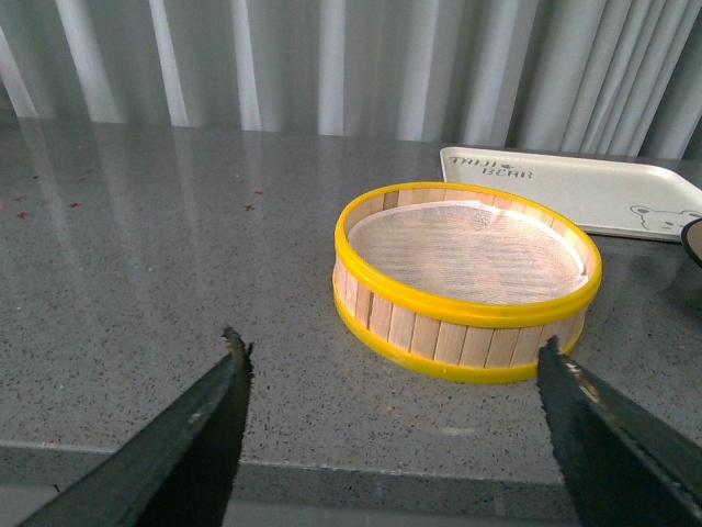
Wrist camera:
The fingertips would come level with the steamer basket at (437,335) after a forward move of 156 mm.
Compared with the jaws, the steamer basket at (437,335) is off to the right.
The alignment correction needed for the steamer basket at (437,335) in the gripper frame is 50 mm right and 116 mm down.
